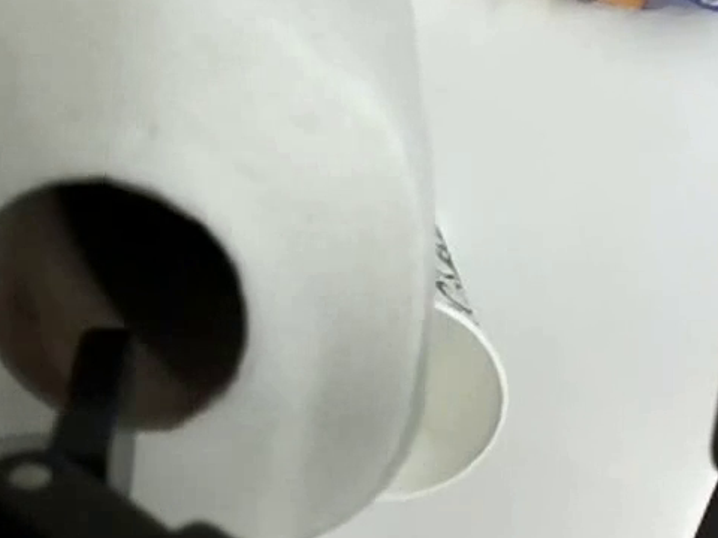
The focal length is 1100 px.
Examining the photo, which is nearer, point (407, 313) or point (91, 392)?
point (91, 392)

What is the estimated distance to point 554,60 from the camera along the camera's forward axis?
1.422 ft

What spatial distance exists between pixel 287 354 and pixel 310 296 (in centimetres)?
1.1

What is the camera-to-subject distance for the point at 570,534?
0.546 meters

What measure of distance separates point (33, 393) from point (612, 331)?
1.192ft

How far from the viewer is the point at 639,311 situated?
1.598 ft

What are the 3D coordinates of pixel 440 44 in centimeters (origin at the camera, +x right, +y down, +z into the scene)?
(3.0, -8.7, 42.9)

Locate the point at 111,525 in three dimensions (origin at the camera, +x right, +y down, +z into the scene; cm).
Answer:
(-2.4, 2.5, 10.4)

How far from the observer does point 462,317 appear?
1.193 feet

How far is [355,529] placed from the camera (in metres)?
0.546

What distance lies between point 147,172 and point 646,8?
0.313m

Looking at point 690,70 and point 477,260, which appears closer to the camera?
point 690,70

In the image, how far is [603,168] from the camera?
1.493ft

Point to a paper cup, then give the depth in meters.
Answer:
(455, 401), 0.401 meters

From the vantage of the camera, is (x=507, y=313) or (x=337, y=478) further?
(x=507, y=313)

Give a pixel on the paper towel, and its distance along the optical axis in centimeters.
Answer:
(208, 81), 13.9 centimeters

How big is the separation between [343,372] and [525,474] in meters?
0.385

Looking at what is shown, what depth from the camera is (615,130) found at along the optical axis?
44.7cm

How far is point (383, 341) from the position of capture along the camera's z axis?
15.9 cm
